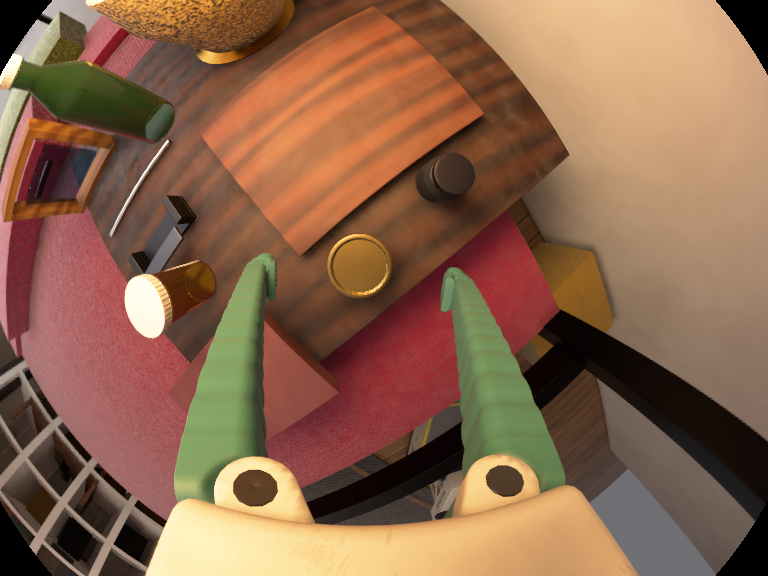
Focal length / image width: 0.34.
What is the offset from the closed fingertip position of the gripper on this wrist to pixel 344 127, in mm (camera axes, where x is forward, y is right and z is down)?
(1, -25, -202)

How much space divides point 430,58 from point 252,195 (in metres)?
0.33

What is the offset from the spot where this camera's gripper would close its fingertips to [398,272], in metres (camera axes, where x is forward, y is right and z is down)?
(0.077, 0.048, -0.013)

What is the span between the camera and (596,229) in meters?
0.77

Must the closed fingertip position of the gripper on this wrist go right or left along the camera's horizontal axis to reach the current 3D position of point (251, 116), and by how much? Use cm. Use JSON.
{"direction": "left", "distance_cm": 15.8}

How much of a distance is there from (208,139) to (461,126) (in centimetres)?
36.6

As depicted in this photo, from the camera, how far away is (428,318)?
542 millimetres

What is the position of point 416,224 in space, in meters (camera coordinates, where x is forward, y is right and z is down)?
(0.364, 0.046, -0.090)

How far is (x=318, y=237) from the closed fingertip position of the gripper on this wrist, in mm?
89

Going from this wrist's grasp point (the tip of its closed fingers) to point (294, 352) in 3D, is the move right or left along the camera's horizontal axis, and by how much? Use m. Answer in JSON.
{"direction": "left", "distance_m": 0.104}

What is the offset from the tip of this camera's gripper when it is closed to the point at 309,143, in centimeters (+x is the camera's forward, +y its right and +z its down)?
(0.3, -7.1, -18.1)

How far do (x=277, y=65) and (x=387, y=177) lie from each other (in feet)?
0.81

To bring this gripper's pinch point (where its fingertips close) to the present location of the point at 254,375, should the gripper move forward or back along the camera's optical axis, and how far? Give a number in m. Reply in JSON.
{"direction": "back", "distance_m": 0.217}

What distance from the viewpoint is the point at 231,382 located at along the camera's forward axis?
7.4cm

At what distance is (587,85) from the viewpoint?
39.1cm

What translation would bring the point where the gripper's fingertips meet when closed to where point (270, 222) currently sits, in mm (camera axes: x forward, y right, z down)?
(25, -125, -78)

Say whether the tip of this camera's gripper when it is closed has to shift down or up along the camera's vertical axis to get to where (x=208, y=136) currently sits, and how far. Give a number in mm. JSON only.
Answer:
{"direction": "up", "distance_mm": 212}

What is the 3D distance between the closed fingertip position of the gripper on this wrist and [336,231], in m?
0.10

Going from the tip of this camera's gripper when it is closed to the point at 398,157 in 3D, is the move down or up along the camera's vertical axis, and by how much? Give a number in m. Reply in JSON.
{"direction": "up", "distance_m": 0.162}

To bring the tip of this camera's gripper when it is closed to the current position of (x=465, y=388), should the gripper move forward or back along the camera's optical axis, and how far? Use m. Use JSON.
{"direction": "back", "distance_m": 0.187}
